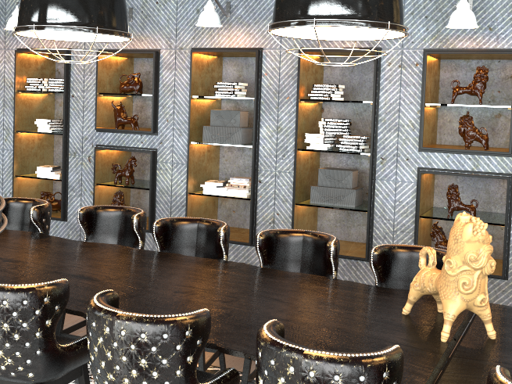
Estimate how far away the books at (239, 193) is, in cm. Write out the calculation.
Edge pixels: (226, 192), (250, 194)
True span ≈ 23.0 cm
Span in pixels = sqrt((250 - 226)^2 + (194 - 192)^2) = 24 px
Focal length ≈ 690 px
Distance from the camera = focal length * true span / span in pixels = 690 * 23.0 / 24 = 661.2 cm
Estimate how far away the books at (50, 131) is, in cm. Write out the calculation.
Edge pixels: (37, 131), (63, 131)
True span ≈ 28.2 cm
Span in pixels = 63 - 37 = 26 px
Distance from the camera = focal length * true span / span in pixels = 690 * 28.2 / 26 = 748.4 cm
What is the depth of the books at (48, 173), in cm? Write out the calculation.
Edge pixels: (36, 173), (60, 173)
True span ≈ 27.5 cm
Span in pixels = 60 - 36 = 24 px
Distance from the camera = focal length * true span / span in pixels = 690 * 27.5 / 24 = 790.6 cm
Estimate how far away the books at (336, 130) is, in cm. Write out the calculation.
Edge pixels: (319, 130), (349, 130)
True span ≈ 26.8 cm
Span in pixels = 349 - 319 = 30 px
Distance from the camera = focal length * true span / span in pixels = 690 * 26.8 / 30 = 616.4 cm
